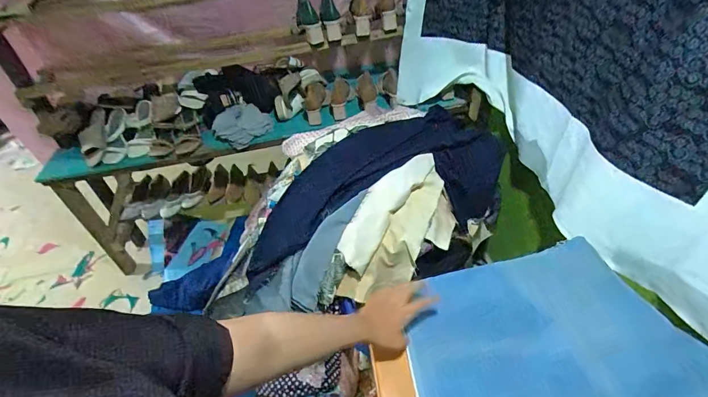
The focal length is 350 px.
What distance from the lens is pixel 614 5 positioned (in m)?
0.652

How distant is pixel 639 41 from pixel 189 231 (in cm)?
174.7

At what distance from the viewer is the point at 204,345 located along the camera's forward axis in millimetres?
302

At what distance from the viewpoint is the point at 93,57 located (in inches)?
46.77

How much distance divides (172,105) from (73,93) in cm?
35.9

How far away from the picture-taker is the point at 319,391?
3.819 feet

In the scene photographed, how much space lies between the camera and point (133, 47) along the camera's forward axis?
1.199 meters

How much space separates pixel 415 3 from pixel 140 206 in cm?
133.1

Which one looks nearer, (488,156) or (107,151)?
(488,156)

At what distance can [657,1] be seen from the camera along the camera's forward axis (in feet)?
1.834

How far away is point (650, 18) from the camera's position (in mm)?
577

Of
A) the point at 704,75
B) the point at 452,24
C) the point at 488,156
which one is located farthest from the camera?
the point at 452,24

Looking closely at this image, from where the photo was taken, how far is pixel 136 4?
97.9 cm

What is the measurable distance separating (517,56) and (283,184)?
781mm

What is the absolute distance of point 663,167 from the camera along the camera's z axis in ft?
1.971

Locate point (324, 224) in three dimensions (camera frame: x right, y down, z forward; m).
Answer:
(-0.077, 0.068, 0.933)

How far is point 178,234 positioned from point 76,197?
19.14 inches

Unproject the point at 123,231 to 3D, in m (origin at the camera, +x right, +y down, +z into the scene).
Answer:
(-1.028, 0.148, 1.575)

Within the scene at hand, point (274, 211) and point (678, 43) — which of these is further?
point (274, 211)

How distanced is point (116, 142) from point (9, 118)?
0.994 feet

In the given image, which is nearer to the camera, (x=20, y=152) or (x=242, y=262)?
(x=242, y=262)

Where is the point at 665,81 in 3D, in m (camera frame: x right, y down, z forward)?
(0.487, -0.182, 0.551)

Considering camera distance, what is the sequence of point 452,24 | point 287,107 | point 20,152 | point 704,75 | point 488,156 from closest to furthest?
1. point 704,75
2. point 488,156
3. point 452,24
4. point 287,107
5. point 20,152
